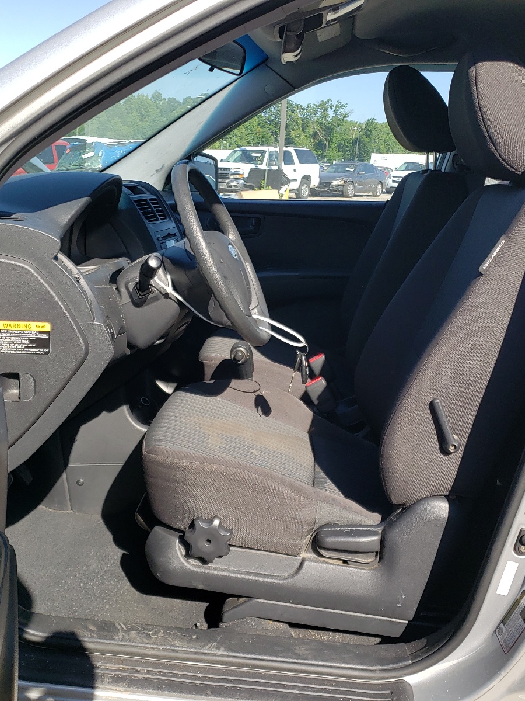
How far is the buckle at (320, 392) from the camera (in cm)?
167.3
